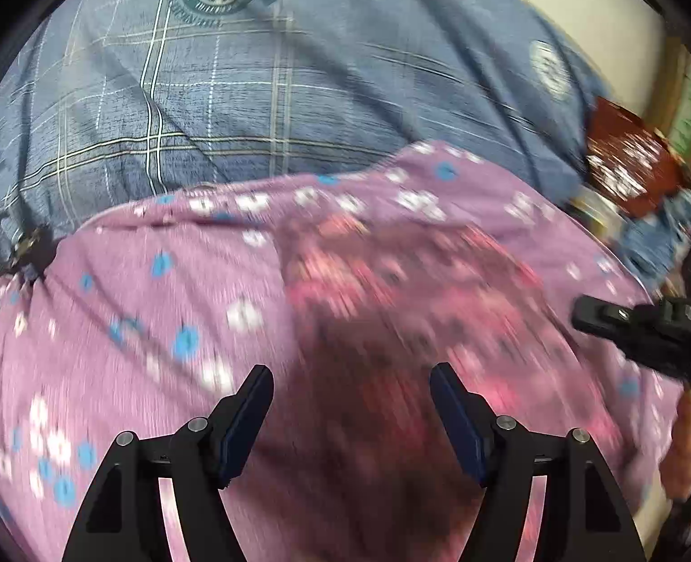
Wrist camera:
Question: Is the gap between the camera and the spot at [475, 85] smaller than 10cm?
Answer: No

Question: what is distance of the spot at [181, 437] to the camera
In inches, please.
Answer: 2.4

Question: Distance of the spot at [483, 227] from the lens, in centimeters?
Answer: 28.1

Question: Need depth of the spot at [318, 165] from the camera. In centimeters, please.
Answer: 28.4

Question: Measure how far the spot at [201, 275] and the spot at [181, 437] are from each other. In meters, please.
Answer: 0.156

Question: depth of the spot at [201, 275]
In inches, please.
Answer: 7.7

